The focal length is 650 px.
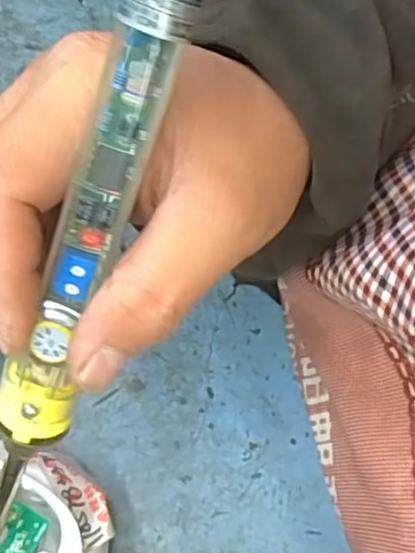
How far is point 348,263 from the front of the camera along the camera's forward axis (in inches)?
8.39

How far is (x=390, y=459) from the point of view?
0.776 feet

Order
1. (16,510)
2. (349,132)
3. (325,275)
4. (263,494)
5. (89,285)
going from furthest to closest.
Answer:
1. (263,494)
2. (16,510)
3. (325,275)
4. (349,132)
5. (89,285)

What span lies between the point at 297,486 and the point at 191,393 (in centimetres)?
6.7

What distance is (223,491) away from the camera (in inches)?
12.28

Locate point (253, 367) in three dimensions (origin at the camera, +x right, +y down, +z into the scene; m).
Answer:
(0.023, 0.046, 0.332)

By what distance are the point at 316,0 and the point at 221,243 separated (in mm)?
107

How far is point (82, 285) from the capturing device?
18.3 centimetres

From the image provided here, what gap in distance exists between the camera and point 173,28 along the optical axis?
14.6 centimetres

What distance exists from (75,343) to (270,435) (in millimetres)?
169

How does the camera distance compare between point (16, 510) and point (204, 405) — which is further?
point (204, 405)

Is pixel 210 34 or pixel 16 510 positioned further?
pixel 16 510

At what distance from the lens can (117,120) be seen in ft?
0.54

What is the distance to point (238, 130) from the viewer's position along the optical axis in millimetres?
190

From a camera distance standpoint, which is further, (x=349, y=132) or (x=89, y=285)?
(x=349, y=132)

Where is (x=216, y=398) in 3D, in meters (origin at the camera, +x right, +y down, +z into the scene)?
(0.004, 0.061, 0.328)

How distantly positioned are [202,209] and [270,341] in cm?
17.1

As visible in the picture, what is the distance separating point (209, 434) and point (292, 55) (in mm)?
189

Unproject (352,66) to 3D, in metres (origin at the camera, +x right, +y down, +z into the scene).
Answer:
(0.047, -0.069, 0.212)

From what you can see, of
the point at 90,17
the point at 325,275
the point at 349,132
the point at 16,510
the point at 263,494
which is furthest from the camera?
the point at 90,17

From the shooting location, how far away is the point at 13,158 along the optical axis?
0.534ft

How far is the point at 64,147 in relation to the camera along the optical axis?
168mm
